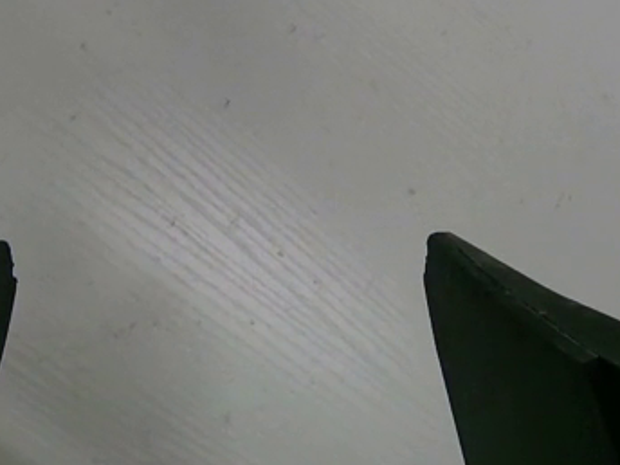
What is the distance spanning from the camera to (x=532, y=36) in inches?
13.24

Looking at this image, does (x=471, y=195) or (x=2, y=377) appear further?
(x=471, y=195)

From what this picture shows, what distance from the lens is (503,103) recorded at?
1.073ft

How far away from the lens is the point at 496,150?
1.062ft

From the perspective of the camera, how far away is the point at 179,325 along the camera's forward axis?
26.7cm

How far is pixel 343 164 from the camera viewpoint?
29.6cm

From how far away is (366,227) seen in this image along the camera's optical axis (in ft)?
0.976

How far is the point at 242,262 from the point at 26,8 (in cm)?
12.7

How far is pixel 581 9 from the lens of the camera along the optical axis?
0.348 metres

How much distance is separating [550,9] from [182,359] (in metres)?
0.235

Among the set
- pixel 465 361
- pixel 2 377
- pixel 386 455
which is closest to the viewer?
pixel 465 361

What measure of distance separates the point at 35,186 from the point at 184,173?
0.056 m

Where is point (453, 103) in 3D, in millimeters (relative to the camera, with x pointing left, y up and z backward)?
(-63, 57, -318)

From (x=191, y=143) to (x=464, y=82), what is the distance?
0.128 m

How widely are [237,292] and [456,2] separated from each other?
6.54 inches

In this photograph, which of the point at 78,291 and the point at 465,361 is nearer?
the point at 465,361

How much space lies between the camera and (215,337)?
0.891 feet

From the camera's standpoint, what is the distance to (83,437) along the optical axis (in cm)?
25.2

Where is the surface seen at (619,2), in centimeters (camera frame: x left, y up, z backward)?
(-15.3, 11.4, -35.7)

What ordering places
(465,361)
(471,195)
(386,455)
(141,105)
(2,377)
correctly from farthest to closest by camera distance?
(471,195)
(386,455)
(141,105)
(2,377)
(465,361)

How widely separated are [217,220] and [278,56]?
0.073 metres

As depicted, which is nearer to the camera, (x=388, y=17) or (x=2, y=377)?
(x=2, y=377)

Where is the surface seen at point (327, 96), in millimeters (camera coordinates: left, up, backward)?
(-7, 57, -296)
